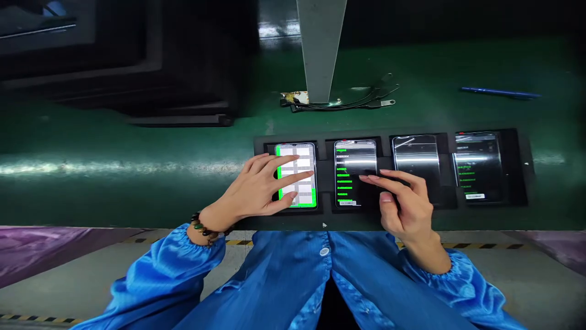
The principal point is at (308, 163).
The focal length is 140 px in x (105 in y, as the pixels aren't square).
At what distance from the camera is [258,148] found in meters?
0.27

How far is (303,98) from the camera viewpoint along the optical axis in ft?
0.99

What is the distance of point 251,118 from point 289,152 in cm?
13.5

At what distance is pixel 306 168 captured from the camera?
277 mm

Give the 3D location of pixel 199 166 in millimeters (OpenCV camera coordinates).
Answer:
(-240, 8, 315)

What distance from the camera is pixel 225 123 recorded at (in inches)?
11.74

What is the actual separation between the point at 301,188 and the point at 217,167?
0.20 meters

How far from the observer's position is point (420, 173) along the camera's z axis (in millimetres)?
268

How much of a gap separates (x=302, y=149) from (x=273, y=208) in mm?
146

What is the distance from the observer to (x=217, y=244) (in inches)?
9.84

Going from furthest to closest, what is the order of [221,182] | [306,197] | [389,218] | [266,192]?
[221,182] → [306,197] → [266,192] → [389,218]

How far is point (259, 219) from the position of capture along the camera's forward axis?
0.28 m

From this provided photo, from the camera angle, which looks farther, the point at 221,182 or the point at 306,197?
the point at 221,182

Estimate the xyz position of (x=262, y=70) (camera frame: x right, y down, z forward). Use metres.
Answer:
(-0.096, -0.261, 0.302)

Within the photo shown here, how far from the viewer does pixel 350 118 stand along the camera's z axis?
0.30m

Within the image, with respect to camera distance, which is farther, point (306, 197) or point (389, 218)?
point (306, 197)

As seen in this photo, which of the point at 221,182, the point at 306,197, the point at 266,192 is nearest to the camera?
the point at 266,192

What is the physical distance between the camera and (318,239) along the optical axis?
1.005 feet

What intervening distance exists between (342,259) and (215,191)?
0.31 meters

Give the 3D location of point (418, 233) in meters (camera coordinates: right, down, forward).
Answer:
(0.153, 0.128, 0.196)

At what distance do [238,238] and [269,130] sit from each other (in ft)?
4.39

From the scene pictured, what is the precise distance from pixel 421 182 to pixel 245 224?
327 millimetres

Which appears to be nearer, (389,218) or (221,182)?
(389,218)
